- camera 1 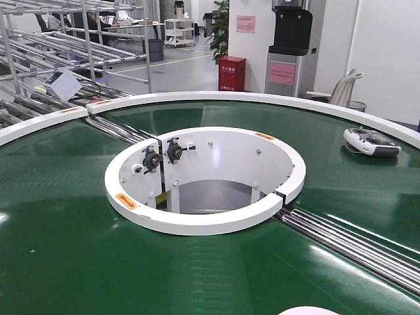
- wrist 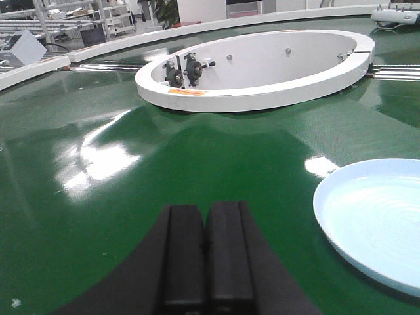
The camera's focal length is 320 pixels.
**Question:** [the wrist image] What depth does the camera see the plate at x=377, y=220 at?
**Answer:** The plate at x=377, y=220 has a depth from the camera of 30.9 cm.

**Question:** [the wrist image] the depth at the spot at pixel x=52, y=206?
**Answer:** From the lens, the spot at pixel x=52, y=206 is about 41.9 cm away.

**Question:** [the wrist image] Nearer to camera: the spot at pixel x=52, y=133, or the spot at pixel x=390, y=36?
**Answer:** Measured from the camera, the closer of the spot at pixel x=52, y=133 and the spot at pixel x=390, y=36 is the spot at pixel x=52, y=133.

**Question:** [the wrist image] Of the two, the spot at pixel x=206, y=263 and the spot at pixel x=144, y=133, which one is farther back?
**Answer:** Of the spot at pixel x=206, y=263 and the spot at pixel x=144, y=133, the one with the larger depth is the spot at pixel x=144, y=133.

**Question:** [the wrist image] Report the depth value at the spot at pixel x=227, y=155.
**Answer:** The picture puts the spot at pixel x=227, y=155 at a depth of 47.1 cm.

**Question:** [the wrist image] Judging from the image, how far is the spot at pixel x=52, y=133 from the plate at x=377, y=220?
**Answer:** Taking depth into account, the spot at pixel x=52, y=133 and the plate at x=377, y=220 are 58.3 cm apart.

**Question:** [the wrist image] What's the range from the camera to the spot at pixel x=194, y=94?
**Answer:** The estimated depth of the spot at pixel x=194, y=94 from the camera is 62.0 cm.

